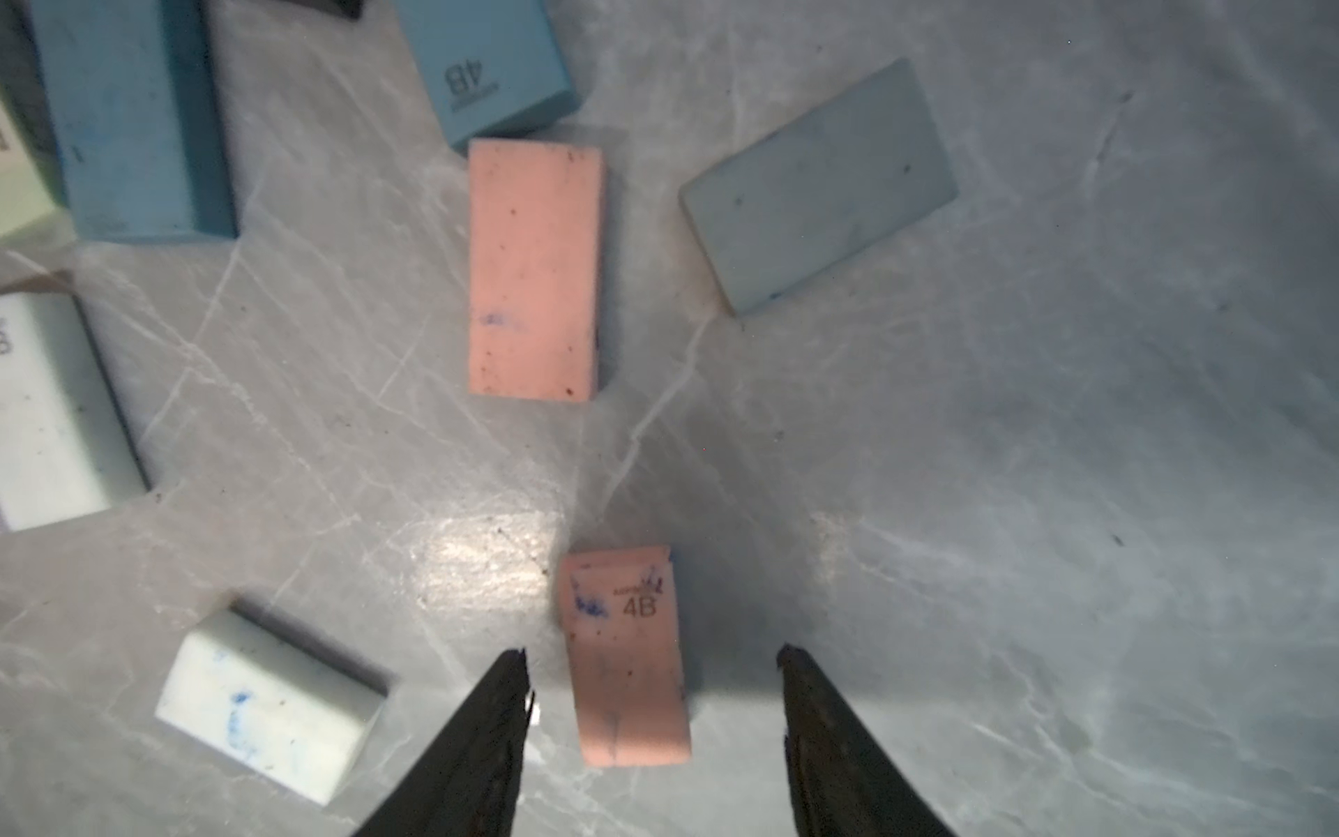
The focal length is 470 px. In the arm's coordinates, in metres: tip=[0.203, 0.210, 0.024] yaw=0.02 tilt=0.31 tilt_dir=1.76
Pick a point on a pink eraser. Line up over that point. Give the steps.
Pink eraser: pixel (630, 674)
Going straight down, the gripper lands at: (659, 657)
Offset right in the image ≈ -0.006 m
Offset up in the image ≈ -0.004 m
Image right, in the arm's axes = (cos(yaw), sin(yaw)) = (cos(0.02), sin(0.02)) = (1.000, 0.020)
Image up, in the arm's axes = (-sin(yaw), cos(yaw)) = (-0.020, 1.000)
Move = offset right × image right + offset up × image up = -0.006 × (1.000, 0.020) + (-0.004) × (-0.020, 1.000) = (-0.006, -0.004) m
Goal = tip + move = (0.203, 0.210) + (-0.006, -0.004) = (0.197, 0.206) m
Length of the move = √((-0.006)² + (-0.004)²) = 0.007 m
Lined up before the move (within 0.02 m)? 0.007 < 0.02, so yes
